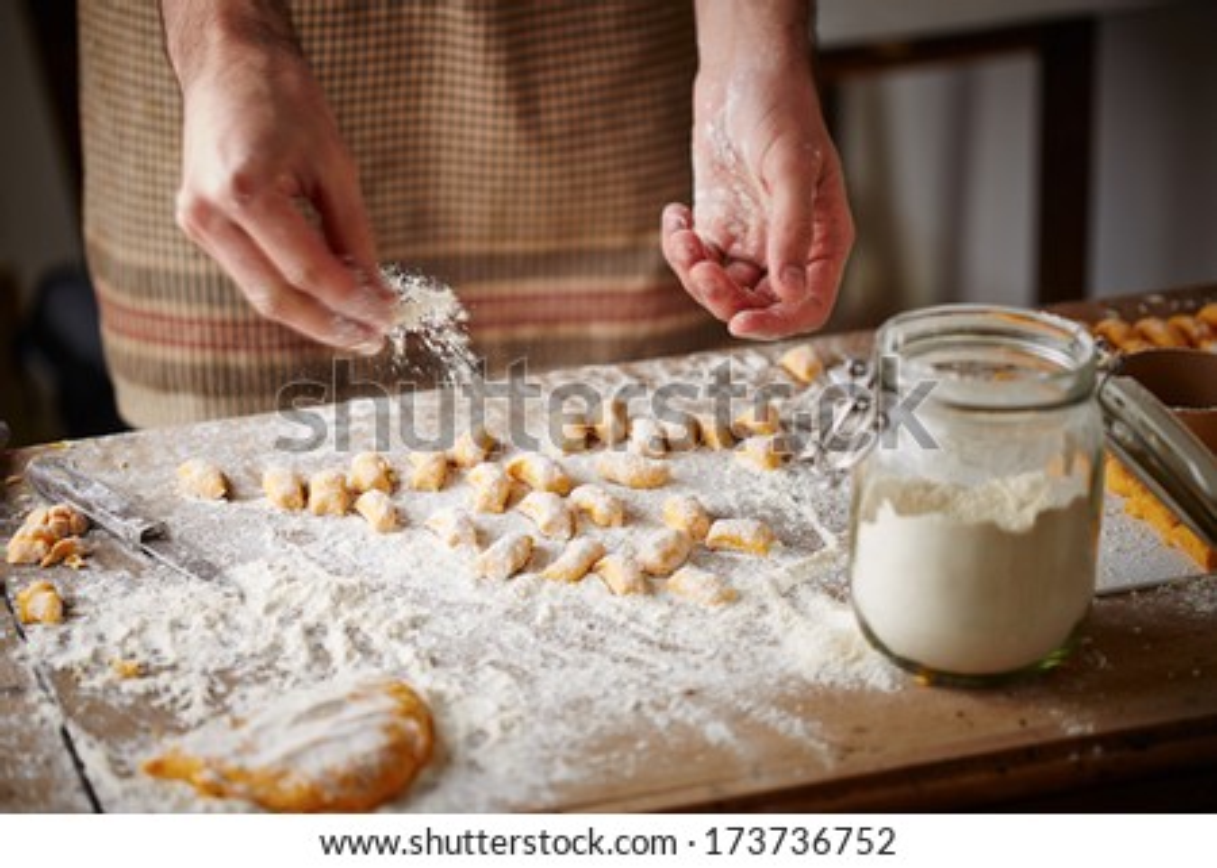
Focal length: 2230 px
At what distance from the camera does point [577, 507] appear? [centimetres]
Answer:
Approximately 113.3 centimetres.
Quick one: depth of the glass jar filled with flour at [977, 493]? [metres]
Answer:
Looks like 0.931 metres.
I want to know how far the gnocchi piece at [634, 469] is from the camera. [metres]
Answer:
It's about 1.155 metres away.
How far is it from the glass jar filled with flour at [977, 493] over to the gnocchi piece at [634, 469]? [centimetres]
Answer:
Looks like 26.4 centimetres.
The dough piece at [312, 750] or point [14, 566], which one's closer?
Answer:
I'd say the dough piece at [312, 750].
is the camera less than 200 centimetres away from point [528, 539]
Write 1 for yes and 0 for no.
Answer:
1
